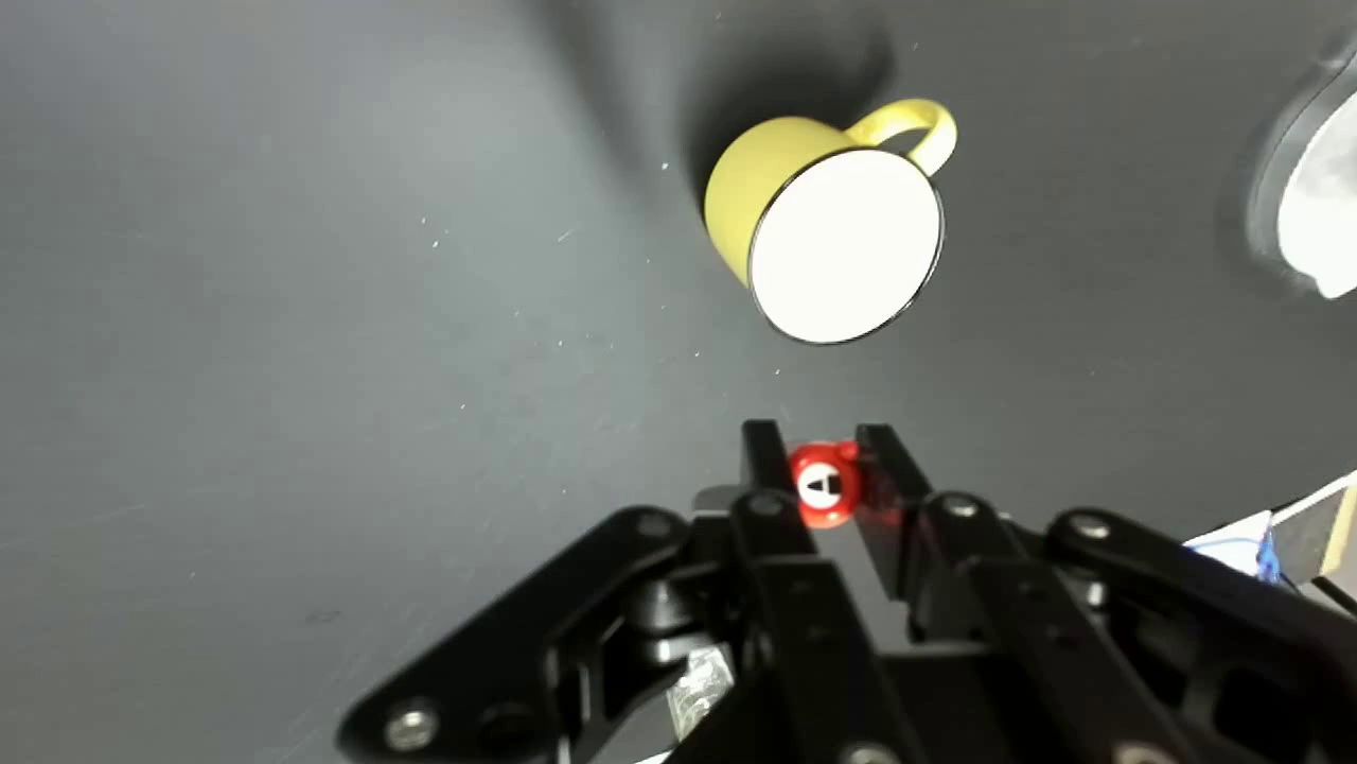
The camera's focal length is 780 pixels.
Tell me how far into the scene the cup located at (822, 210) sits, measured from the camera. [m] 0.338 m
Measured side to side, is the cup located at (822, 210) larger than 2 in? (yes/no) yes
